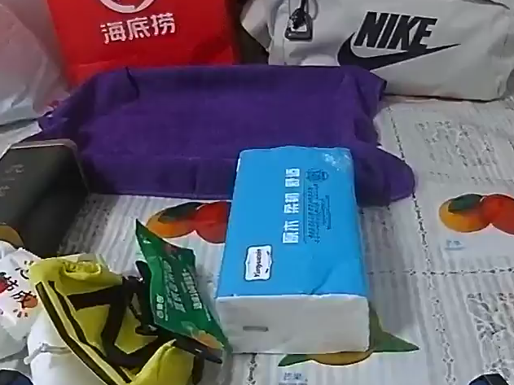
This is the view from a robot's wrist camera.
<question>Assuming x increases rightward, does the green packet at [178, 308] have a larger x-coordinate than the image's centre pixel?</question>
<answer>No</answer>
<question>Pulling the grey Nike pouch to centre it in the picture: is the trailing edge its right or left side?</question>
<answer>Right</answer>
<question>Scanning the photo from top to bottom, which of the green packet at [178, 308] or the grey Nike pouch would you reach first?</question>
<answer>The grey Nike pouch</answer>
<question>If the camera's far clipping plane were pulled steadily inward, which of the grey Nike pouch or the green packet at [178, 308] would get clipped first?</question>
<answer>The grey Nike pouch</answer>
<question>To focus on the green packet at [178, 308] instead of the grey Nike pouch, should a photographer set the lens farther or nearer?</question>
<answer>Nearer</answer>
<question>Cutting the photo along a vertical line between the green packet at [178, 308] and the blue tissue pack, which half, left or right, would the green packet at [178, 308] end up in?</question>
<answer>Left</answer>
